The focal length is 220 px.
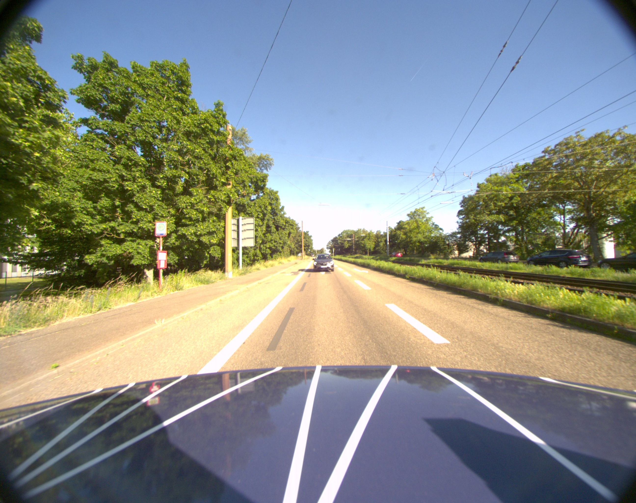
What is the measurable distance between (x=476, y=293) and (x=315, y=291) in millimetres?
5919

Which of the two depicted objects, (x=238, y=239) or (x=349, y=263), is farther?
(x=349, y=263)

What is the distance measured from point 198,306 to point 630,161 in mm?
33209

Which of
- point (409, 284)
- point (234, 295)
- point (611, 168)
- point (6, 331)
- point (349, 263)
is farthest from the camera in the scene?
point (349, 263)

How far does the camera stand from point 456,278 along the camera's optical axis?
9.95 metres

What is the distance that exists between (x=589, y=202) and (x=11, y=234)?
3728 cm

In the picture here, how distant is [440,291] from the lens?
29.0ft

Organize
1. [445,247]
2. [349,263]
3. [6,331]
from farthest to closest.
1. [445,247]
2. [349,263]
3. [6,331]

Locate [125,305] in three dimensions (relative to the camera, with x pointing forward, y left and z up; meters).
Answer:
(7.52, 6.51, -1.72)

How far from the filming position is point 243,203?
2207 cm

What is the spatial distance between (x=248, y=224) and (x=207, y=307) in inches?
527

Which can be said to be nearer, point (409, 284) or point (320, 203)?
point (409, 284)

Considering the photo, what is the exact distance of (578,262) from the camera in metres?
18.1

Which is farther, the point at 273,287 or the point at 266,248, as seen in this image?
the point at 266,248

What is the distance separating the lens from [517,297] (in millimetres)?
6065

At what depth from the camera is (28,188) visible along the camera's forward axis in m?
4.63

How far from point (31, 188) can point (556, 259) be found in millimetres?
30123

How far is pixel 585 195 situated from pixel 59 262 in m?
48.2

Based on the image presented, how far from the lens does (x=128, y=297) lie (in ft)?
26.9

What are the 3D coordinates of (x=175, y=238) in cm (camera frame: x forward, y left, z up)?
(1250, 804, 87)

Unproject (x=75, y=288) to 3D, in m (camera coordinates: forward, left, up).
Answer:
(22.59, 24.65, -3.47)

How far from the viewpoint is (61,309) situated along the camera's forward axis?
591 cm

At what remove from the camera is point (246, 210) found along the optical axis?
77.7ft
